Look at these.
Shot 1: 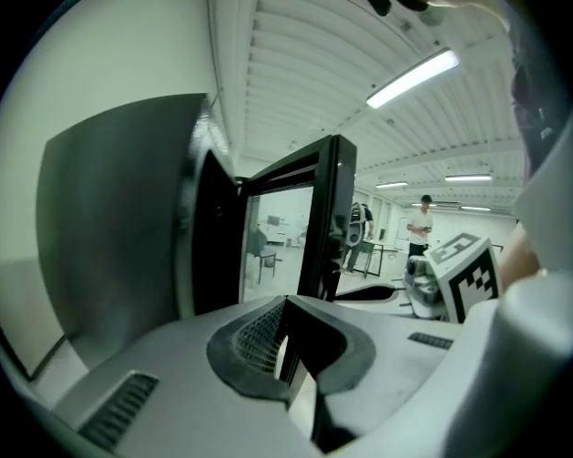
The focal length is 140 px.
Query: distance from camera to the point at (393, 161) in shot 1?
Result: about 2.97 meters
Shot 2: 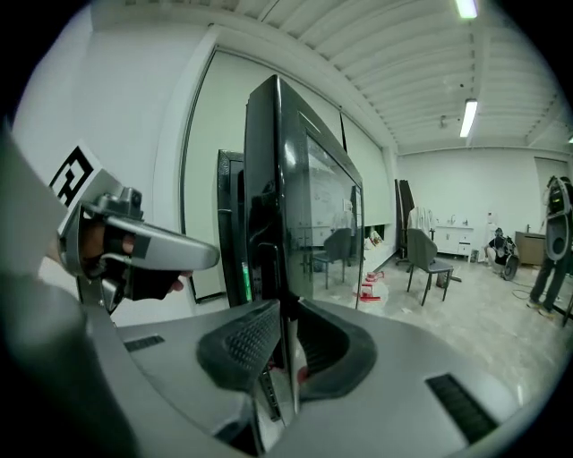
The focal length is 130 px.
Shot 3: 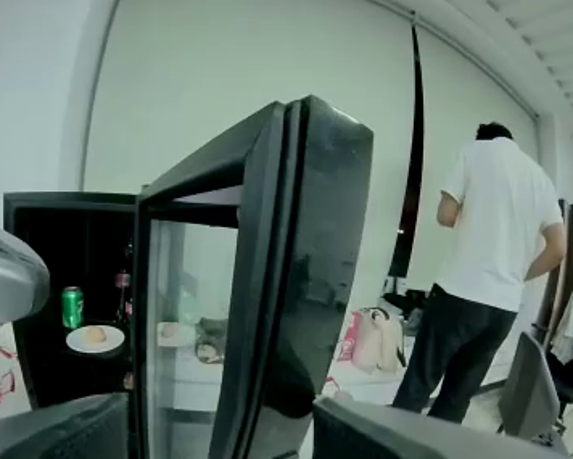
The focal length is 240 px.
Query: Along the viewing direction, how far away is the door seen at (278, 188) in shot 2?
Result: about 0.10 meters
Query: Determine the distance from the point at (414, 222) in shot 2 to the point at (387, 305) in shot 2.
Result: about 1.95 meters
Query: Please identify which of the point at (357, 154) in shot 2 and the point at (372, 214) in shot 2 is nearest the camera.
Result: the point at (357, 154) in shot 2
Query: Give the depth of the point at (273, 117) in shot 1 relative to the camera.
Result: about 2.32 meters
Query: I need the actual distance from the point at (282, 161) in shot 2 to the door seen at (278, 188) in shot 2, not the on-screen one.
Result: about 0.02 meters
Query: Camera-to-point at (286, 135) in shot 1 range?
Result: about 3.00 meters
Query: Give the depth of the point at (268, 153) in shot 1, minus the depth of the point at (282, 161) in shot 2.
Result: 4.00 meters
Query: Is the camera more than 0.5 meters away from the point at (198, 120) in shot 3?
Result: yes
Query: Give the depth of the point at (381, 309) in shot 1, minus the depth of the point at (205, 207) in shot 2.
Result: -0.61 meters
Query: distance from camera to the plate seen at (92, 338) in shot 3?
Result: about 0.46 meters
